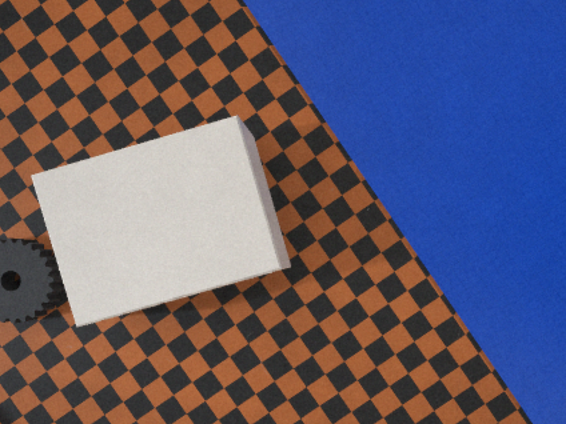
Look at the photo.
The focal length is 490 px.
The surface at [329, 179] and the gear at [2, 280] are 6.7 inches apart.
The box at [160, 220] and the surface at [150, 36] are 4.1 inches apart.
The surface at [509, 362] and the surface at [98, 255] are 35.6 inches apart.
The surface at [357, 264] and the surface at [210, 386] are 3.9 inches apart.
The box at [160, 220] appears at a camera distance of 8.6 inches.
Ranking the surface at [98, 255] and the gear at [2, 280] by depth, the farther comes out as the gear at [2, 280].
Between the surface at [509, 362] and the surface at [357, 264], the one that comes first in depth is the surface at [357, 264].
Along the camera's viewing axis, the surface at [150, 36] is 10.5 inches out.
